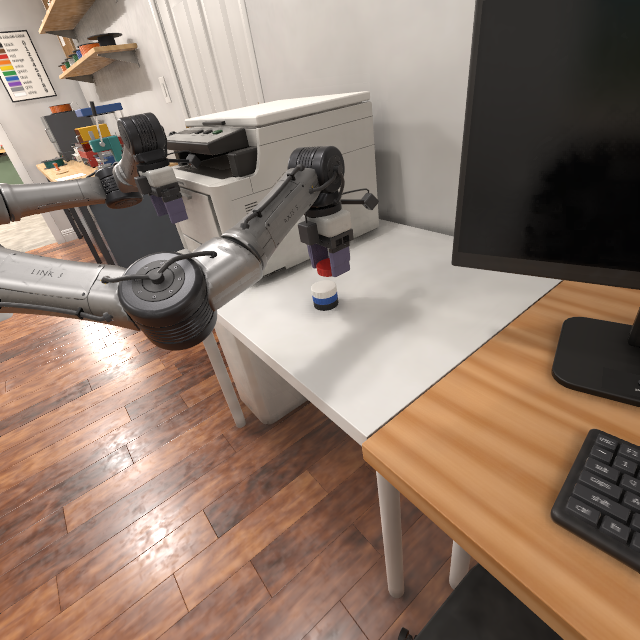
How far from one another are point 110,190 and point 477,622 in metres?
1.216

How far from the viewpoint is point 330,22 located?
1.033 metres

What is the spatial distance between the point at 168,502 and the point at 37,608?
41.3 centimetres

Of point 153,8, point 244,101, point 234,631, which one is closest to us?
point 234,631

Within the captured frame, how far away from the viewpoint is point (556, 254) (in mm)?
497

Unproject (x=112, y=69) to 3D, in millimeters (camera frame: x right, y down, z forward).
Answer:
(-1516, -1830, 2719)

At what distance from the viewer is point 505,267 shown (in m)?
0.541

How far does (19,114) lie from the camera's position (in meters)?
3.574

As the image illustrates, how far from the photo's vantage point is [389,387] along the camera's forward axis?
1.888ft

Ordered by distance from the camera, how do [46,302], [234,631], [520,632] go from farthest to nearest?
[234,631] > [520,632] > [46,302]

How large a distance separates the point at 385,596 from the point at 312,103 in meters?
1.240

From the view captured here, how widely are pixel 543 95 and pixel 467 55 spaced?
0.473m

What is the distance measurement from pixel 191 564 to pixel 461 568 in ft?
2.520

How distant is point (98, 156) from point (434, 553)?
3059 millimetres

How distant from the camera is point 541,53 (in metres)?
0.421

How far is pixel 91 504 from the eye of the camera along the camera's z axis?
1.332 metres

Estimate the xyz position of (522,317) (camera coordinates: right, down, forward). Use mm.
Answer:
(365, -5, 671)

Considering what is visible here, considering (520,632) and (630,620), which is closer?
(630,620)

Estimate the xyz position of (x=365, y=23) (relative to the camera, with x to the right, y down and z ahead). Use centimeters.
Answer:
(11.6, -75.7, 95.0)

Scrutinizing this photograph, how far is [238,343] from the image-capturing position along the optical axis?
129.0 centimetres

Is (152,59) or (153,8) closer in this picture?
(153,8)

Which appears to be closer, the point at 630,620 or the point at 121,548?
the point at 630,620

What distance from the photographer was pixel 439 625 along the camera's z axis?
525 millimetres
